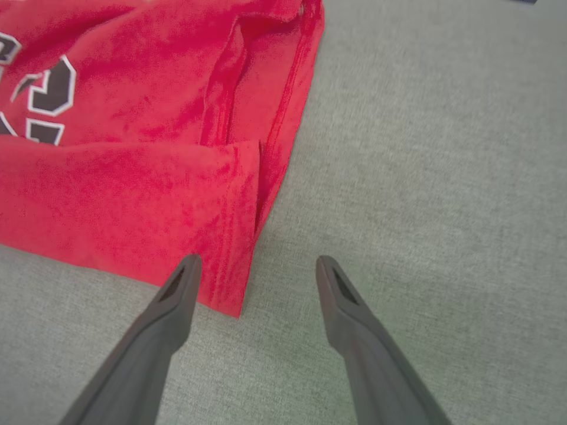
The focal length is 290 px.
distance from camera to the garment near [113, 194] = 7.0in.
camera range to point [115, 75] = 8.2in.
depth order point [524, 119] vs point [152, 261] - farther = Point [524, 119].
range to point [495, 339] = 6.3in.
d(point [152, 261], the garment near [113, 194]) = 2.0in.
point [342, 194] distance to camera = 7.3in.
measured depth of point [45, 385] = 6.3in.
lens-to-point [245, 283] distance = 6.5in.
